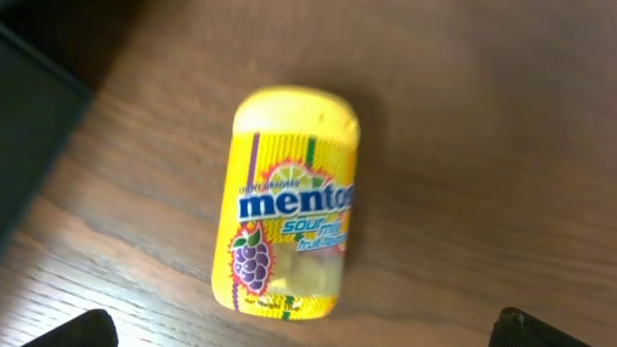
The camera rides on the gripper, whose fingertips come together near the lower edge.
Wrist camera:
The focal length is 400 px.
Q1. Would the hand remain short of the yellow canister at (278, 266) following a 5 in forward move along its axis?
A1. No.

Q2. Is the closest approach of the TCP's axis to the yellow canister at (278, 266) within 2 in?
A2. Yes.

